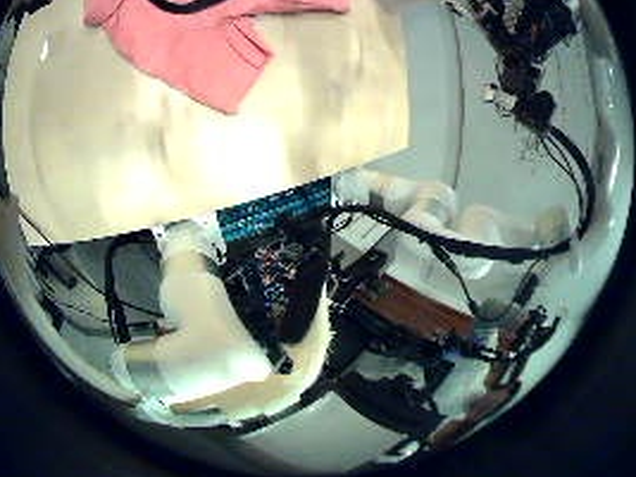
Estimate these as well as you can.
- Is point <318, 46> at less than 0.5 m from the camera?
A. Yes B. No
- A.
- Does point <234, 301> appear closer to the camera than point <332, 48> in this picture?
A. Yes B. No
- B.
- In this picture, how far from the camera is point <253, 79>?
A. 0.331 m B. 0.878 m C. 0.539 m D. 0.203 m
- D.
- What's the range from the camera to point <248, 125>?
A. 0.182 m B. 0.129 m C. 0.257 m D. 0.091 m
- C.
